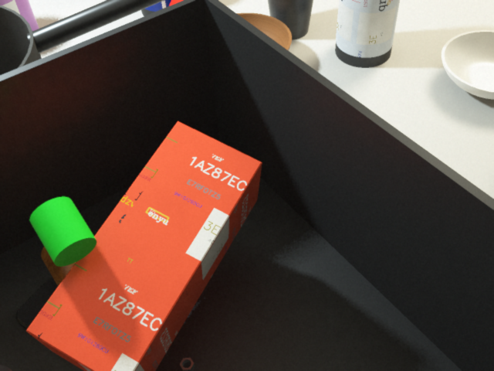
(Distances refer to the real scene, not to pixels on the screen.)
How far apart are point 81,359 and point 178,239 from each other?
3.81 inches

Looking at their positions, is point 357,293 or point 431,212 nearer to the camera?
point 431,212

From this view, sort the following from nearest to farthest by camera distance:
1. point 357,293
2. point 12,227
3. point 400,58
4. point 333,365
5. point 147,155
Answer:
point 333,365, point 357,293, point 12,227, point 147,155, point 400,58

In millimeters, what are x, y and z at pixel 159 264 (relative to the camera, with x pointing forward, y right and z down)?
(380, -58, 53)

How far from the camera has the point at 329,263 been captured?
0.503 meters

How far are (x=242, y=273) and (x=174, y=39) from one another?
213mm

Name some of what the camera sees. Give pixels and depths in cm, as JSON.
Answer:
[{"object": "cylinder", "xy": [62, 231], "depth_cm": 35.7}]

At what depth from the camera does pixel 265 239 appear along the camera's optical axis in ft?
1.715

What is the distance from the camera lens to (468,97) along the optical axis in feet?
2.115

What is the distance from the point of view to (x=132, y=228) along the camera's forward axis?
391mm

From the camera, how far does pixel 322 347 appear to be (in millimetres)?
451

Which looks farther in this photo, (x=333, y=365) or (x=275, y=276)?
(x=275, y=276)

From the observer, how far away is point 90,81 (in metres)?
0.473

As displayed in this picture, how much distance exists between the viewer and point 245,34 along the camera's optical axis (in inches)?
18.14

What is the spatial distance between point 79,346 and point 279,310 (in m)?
0.178

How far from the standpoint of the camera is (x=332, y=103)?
1.333ft

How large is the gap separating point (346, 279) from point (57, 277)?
23.9 centimetres

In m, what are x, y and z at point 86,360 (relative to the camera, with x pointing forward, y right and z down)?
(0.350, -0.098, 0.107)
